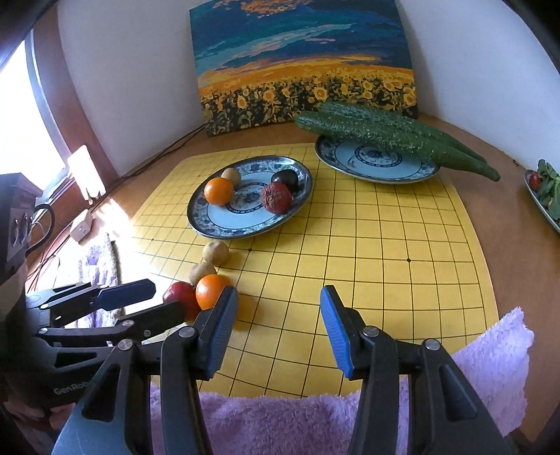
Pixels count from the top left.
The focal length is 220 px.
Operator: Is it the case that the point at (x=448, y=163) lies farther from the camera than the point at (x=302, y=68)?
Robot: No.
Operator: I'd like to know the distance between the point at (x=448, y=163) and the point at (x=179, y=200). Measure in cm.
Robot: 35.9 cm.
Operator: What is the Euclidean distance between the point at (x=358, y=257) and the point at (x=302, y=68)? Measure in cm.
Robot: 40.8 cm.
Operator: Tell me the distance between the point at (x=313, y=224) and the point at (x=417, y=113). Measure in cm.
Robot: 39.6 cm.
Operator: Between the point at (x=313, y=224) and the point at (x=179, y=200), how much farther out is the latter? Measure in cm.
Robot: 8.4 cm.
Operator: Which is closer: the point at (x=258, y=110), the point at (x=358, y=257)?
Robot: The point at (x=358, y=257).
